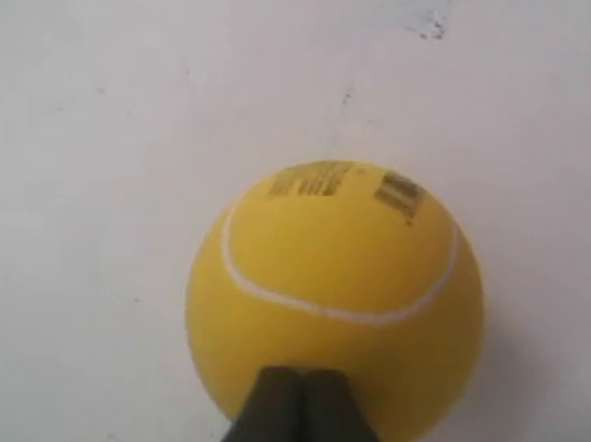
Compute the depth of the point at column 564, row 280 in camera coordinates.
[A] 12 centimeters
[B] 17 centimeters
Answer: B
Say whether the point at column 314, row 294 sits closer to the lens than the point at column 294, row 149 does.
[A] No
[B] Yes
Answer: B
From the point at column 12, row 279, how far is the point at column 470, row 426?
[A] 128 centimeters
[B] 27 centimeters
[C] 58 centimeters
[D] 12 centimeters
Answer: D
